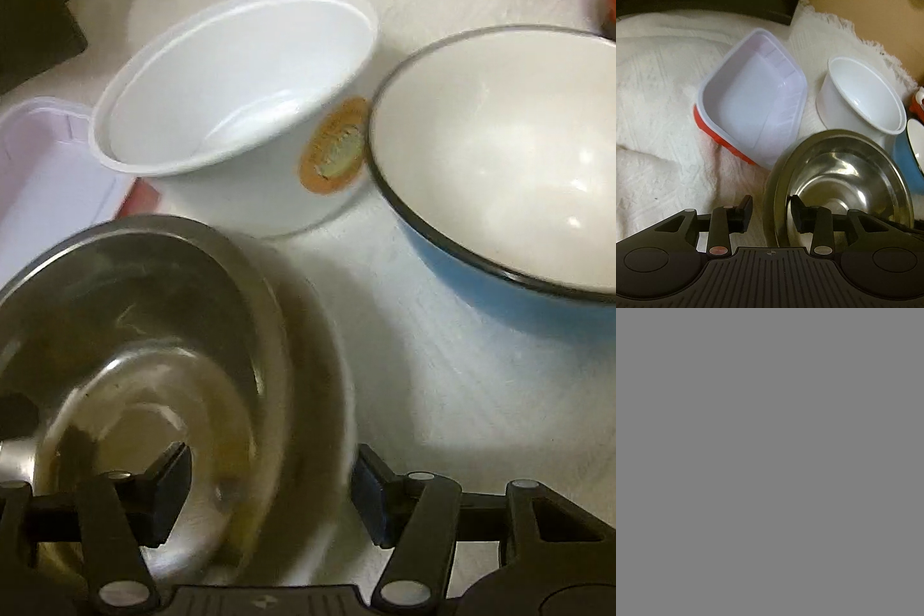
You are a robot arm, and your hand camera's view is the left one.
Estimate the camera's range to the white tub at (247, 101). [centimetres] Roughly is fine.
Maybe 29 centimetres.
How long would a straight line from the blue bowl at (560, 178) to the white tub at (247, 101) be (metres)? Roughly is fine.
About 0.19 metres, straight-line.
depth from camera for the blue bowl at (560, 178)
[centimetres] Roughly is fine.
19 centimetres, roughly.
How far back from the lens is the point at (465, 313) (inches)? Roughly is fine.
Around 7 inches.
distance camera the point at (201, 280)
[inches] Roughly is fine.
6 inches.
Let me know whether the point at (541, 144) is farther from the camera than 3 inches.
Yep.
